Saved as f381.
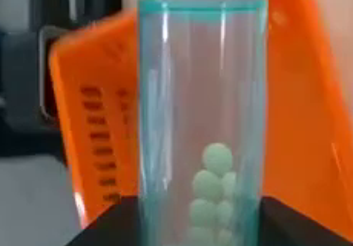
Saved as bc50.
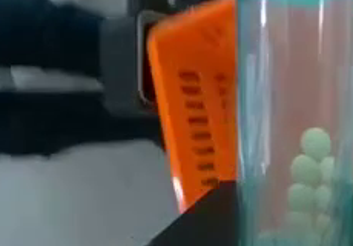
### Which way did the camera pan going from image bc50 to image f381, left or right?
right

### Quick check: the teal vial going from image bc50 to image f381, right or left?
left

